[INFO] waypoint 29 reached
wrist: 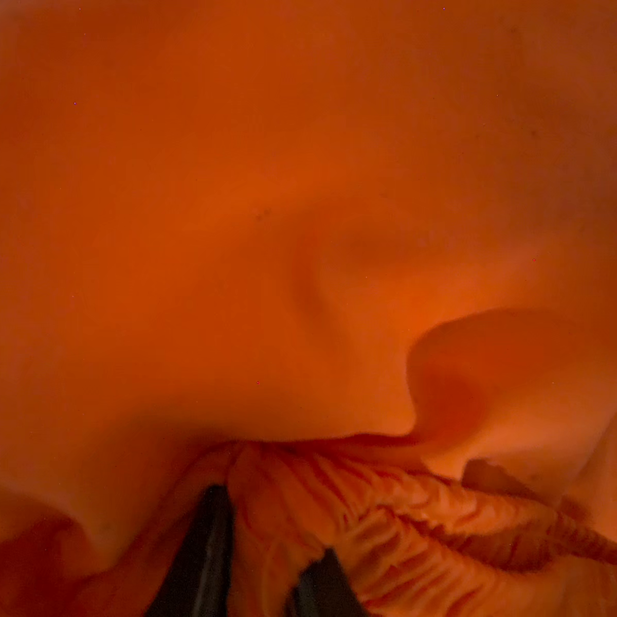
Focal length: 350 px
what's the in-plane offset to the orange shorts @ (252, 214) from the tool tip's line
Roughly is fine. left by 0 cm, then up by 7 cm
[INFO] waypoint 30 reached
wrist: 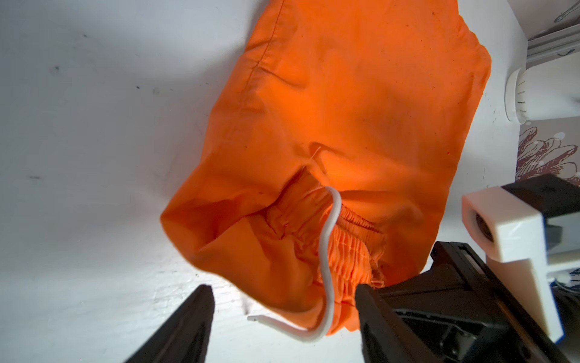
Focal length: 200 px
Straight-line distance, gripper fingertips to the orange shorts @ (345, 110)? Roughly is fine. roughly 16 cm
